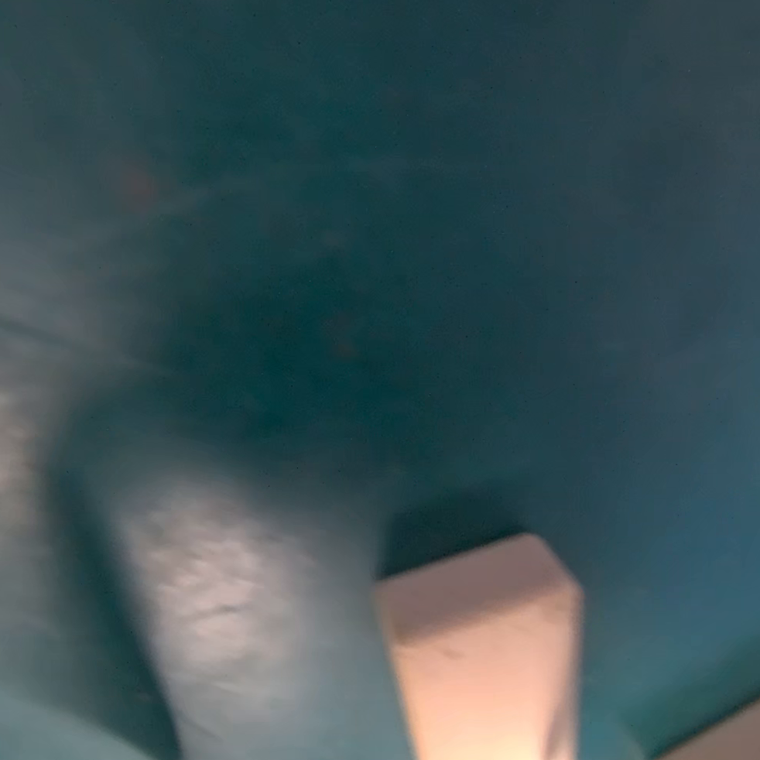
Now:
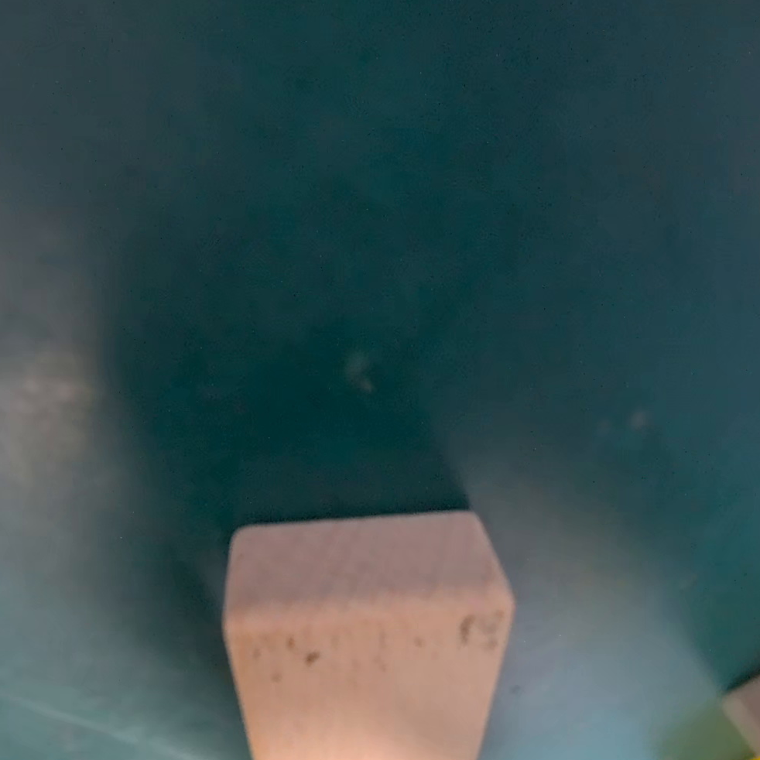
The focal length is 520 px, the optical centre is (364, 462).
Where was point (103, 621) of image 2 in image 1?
[295, 677]
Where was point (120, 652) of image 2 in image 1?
[292, 702]
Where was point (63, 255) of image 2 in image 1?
[397, 459]
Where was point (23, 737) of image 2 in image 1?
out of view
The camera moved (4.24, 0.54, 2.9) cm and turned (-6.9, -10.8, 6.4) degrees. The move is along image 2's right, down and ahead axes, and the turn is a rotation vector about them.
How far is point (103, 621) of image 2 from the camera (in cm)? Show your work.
Match in image 1: (295, 677)
Lens distortion: small, but non-square pixels can throw off triangulation
Estimated depth ≈ 6.7 cm
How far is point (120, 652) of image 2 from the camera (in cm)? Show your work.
Match in image 1: (292, 702)
Lens distortion: small, but non-square pixels can throw off triangulation
Estimated depth ≈ 7.0 cm
